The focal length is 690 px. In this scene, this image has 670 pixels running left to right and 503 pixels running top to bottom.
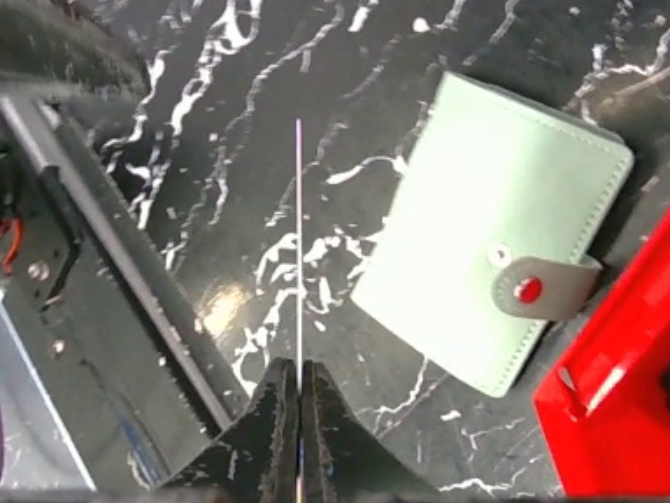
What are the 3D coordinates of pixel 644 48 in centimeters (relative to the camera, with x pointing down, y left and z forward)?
(-6.9, -10.5, 24.0)

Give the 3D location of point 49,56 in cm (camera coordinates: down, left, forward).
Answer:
(-4.1, 6.1, 14.5)

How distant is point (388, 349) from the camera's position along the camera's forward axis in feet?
1.010

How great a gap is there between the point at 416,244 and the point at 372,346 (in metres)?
0.057

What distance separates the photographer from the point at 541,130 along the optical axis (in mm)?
247

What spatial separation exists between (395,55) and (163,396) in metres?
0.239

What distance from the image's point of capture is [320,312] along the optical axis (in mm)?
331

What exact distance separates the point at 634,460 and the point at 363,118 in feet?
0.588

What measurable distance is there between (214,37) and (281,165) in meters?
0.084

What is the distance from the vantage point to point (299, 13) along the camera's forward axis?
1.092ft

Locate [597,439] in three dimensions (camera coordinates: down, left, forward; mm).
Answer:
(57, -79, 206)

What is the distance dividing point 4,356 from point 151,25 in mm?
289

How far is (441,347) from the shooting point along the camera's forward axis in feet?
0.910

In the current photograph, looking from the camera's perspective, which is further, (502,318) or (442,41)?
(442,41)

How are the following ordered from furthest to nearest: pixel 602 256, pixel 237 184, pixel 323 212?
pixel 237 184 → pixel 323 212 → pixel 602 256

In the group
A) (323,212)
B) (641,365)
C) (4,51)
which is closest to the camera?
(4,51)

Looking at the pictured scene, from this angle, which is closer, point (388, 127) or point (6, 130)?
point (388, 127)

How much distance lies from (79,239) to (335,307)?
216 millimetres

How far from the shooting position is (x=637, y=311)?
8.13 inches

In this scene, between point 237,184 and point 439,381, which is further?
point 237,184

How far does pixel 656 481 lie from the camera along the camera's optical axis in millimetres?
200

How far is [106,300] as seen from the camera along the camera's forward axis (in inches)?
17.22

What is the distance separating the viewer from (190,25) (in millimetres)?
381
